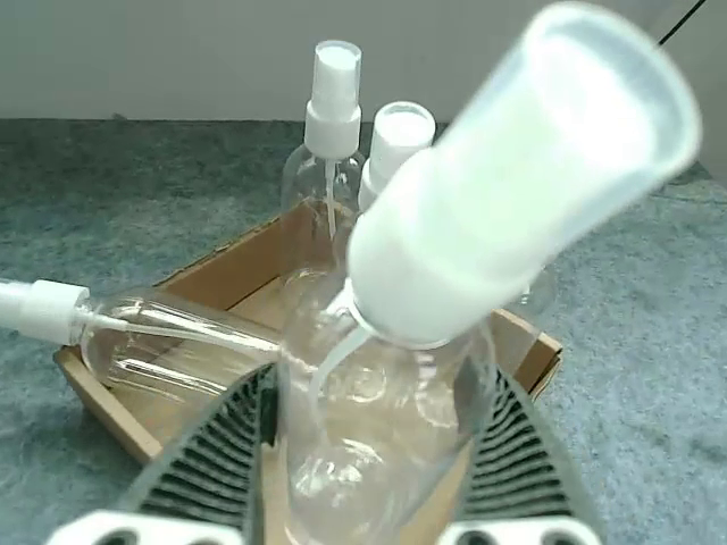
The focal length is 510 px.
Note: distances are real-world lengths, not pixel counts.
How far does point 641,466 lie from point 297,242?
199mm

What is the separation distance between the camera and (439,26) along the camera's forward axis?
0.389m

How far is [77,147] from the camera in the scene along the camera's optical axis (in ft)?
1.167

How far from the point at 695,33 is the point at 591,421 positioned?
0.366 metres

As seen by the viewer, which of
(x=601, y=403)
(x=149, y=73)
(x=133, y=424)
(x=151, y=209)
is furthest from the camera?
(x=149, y=73)

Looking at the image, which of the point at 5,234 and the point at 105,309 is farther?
the point at 5,234

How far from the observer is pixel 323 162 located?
8.51 inches

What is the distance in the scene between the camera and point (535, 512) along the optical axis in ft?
0.270

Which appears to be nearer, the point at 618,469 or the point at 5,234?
the point at 618,469

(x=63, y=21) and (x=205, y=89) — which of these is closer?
(x=63, y=21)

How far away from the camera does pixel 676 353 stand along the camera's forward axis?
30.2cm

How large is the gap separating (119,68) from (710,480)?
43.6 cm

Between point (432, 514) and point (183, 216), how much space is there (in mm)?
227

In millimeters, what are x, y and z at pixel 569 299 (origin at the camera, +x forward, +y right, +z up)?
(320, 120, -16)

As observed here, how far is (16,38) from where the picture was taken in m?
0.334

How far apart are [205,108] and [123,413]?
0.280 metres

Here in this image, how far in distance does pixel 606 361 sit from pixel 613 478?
0.229 ft

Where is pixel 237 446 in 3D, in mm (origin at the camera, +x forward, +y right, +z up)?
(91, -25, -31)

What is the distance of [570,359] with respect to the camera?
11.28 inches

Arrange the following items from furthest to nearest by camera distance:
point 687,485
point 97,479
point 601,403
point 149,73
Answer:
point 149,73, point 601,403, point 687,485, point 97,479

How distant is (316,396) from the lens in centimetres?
10.4

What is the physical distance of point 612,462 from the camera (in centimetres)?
24.6

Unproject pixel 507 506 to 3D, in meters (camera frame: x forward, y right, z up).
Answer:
(0.086, 0.022, -0.039)
